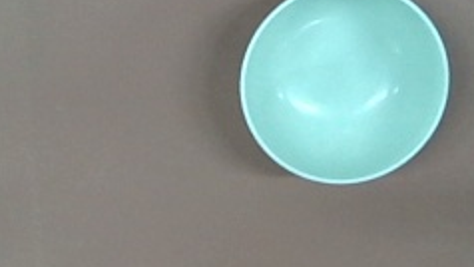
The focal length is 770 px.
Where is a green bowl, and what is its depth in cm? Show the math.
Position in the image: (345, 70)
Endpoints: (241, 81), (447, 81)
Apparent size = 447 - 241 = 206 px
Real size ≈ 13.5 cm
Distance = focal length * real size / apparent size = 770 * 13.5 / 206 = 50.5 cm
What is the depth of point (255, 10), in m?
0.541
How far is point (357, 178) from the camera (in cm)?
51.9
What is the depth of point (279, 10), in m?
0.488
